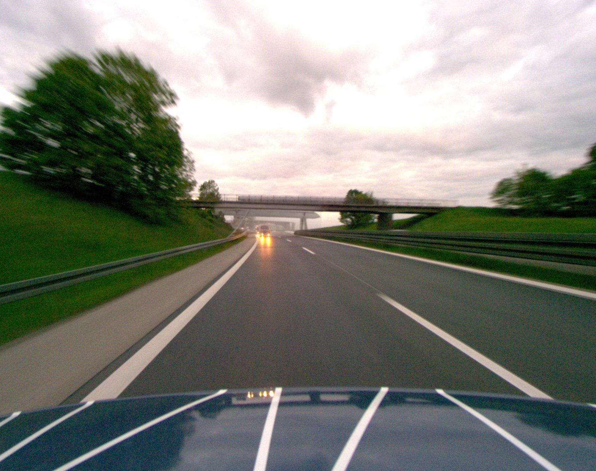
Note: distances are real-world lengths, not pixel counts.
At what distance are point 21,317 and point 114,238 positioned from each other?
468 inches

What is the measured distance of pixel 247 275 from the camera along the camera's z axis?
11.3 m

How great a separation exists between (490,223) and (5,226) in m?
45.5

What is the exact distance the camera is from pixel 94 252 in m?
13.4

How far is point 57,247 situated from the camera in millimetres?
11974

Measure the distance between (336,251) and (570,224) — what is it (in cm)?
2372

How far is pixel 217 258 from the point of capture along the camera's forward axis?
18035 millimetres

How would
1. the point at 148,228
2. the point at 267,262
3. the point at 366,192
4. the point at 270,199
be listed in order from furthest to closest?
the point at 366,192 > the point at 270,199 > the point at 148,228 > the point at 267,262

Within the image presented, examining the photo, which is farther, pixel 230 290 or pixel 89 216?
pixel 89 216

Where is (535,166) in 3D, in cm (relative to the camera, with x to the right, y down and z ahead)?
(3983, -1174, 5557)

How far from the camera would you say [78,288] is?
21.2 feet

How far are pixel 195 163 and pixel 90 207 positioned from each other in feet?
72.3

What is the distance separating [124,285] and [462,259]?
13310 millimetres

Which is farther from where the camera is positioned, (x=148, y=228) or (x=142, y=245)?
(x=148, y=228)

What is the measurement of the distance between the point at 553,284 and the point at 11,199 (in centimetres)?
2138

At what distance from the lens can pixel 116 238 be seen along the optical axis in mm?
16761

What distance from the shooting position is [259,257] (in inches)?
699

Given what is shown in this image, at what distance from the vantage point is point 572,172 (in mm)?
55365

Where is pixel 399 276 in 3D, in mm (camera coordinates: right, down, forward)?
(3196, 1308, 10248)

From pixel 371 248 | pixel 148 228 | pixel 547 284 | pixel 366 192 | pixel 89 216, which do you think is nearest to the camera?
pixel 547 284

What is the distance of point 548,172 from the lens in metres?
53.1

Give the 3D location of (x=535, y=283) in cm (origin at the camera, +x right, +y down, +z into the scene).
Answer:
(621, 125, 868)

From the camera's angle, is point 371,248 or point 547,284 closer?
point 547,284
